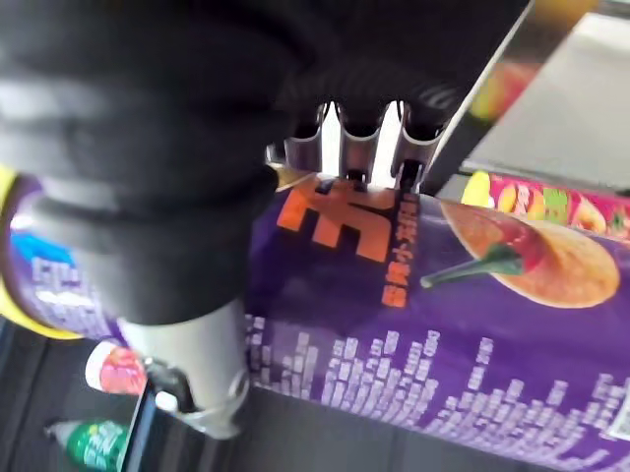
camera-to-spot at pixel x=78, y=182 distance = 4.5 centimeters
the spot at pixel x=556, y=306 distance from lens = 8.5 centimeters
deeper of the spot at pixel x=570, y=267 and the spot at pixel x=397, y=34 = The spot at pixel x=570, y=267
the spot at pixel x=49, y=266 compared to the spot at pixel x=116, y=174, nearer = The spot at pixel x=116, y=174
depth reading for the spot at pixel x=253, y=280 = 9.0 centimeters
